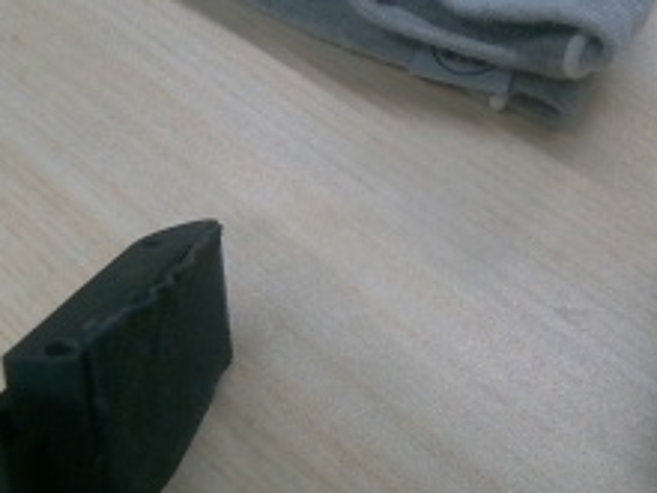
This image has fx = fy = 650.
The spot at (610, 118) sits 116 millimeters from the camera.
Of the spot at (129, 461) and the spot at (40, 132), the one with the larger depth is the spot at (40, 132).
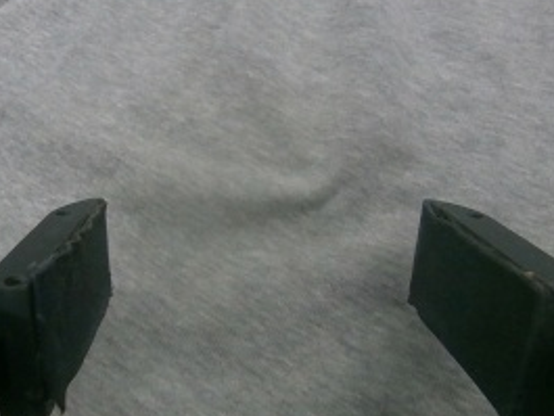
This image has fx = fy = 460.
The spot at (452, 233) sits 87 millimeters from the camera.
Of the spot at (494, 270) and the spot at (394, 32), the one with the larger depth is the spot at (394, 32).
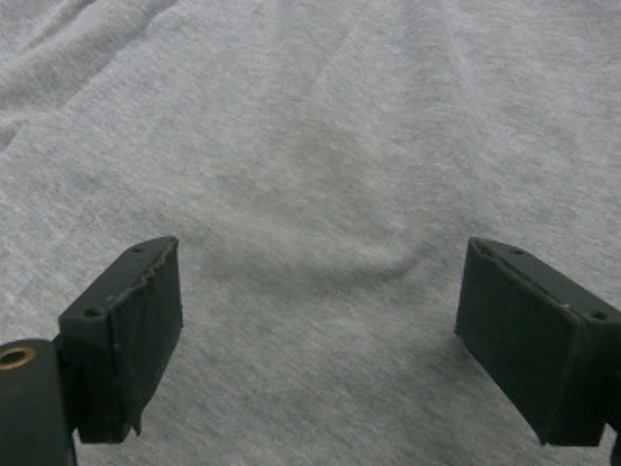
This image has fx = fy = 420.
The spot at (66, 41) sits 175 millimeters from the camera.
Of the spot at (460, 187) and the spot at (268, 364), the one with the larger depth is the spot at (460, 187).
